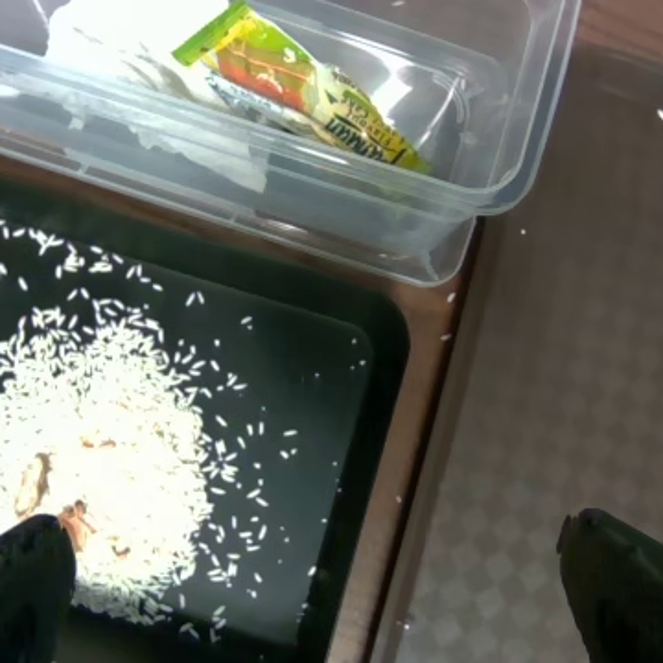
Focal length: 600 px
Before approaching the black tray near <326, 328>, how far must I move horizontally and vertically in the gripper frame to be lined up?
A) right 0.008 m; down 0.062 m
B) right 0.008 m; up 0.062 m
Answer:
A
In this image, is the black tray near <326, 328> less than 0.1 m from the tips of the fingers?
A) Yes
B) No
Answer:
B
